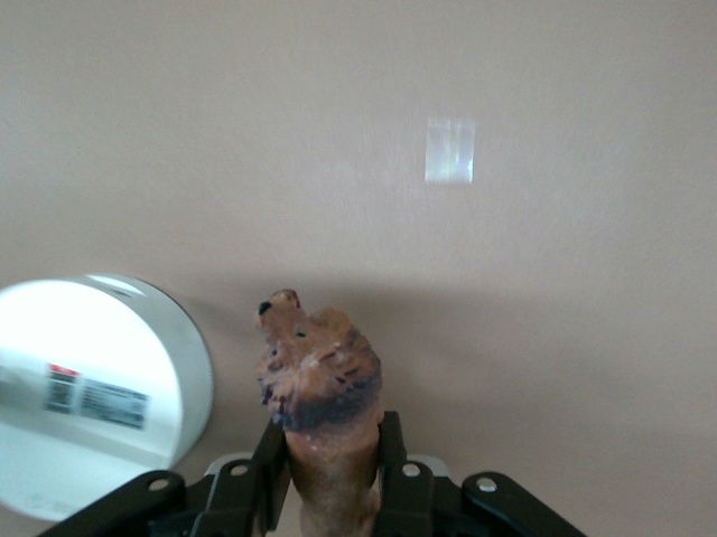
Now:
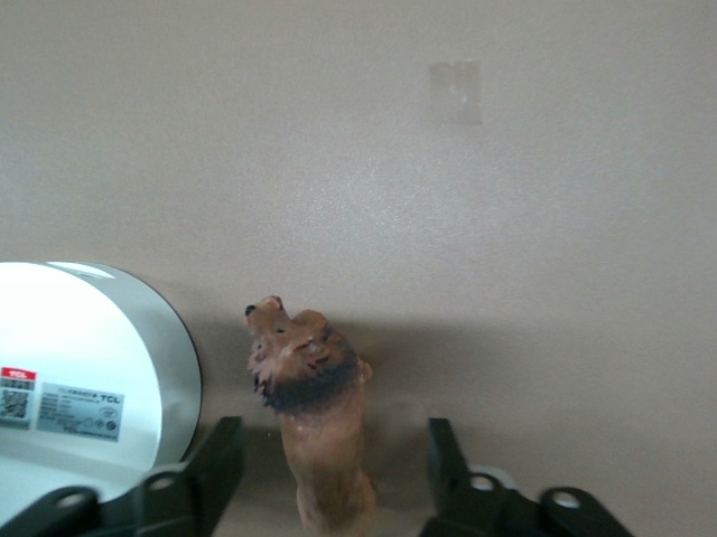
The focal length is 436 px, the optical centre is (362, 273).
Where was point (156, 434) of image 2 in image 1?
[174, 426]
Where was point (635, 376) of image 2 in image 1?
[580, 407]
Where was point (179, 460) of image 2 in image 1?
[192, 445]
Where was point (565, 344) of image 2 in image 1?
[523, 375]
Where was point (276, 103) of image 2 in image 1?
[290, 148]
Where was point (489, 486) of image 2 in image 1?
on the gripper
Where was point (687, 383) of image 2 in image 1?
[622, 416]
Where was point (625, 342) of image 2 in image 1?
[574, 378]
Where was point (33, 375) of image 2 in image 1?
[75, 373]
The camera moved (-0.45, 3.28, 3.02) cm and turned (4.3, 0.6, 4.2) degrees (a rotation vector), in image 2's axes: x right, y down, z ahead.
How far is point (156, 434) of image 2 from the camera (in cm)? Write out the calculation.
Match in image 1: (174, 426)
Lens distortion: small
Corrected for the turn = (174, 426) rotated by (-4.3, -0.6, -4.2) degrees = (176, 479)
Parallax in y = 479 - 434 = 45 px
Pixels from centre = 479 - 273 = 206 px
Depth = (focal length * move down - pixels from centre * move ahead) / parallax = (436 * 3.28 - 206 * 3.02) / 45 = (1430.08 - 622.12) / 45 = 807.96 / 45 = 18.0 cm
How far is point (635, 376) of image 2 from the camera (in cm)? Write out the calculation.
Match in image 1: (580, 407)
Lens distortion: small
Corrected for the turn = (580, 407) rotated by (-4.3, -0.6, -4.2) degrees = (590, 426)
Parallax in y = 426 - 376 = 50 px
Pixels from centre = 426 - 273 = 153 px
Depth = (focal length * move down - pixels from centre * move ahead) / parallax = (436 * 3.28 - 153 * 3.02) / 50 = (1430.08 - 462.06) / 50 = 968.02 / 50 = 19.4 cm
